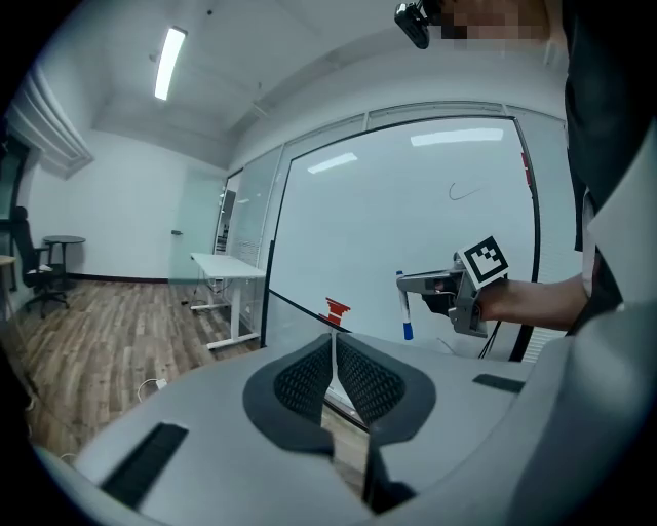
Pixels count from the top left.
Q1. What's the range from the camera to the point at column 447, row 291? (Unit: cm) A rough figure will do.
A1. I'd estimate 22 cm.

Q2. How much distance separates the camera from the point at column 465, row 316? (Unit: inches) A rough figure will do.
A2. I'd say 8 in.

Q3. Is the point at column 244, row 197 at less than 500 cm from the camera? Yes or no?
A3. Yes.

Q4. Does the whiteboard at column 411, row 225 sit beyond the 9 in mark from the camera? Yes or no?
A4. Yes.

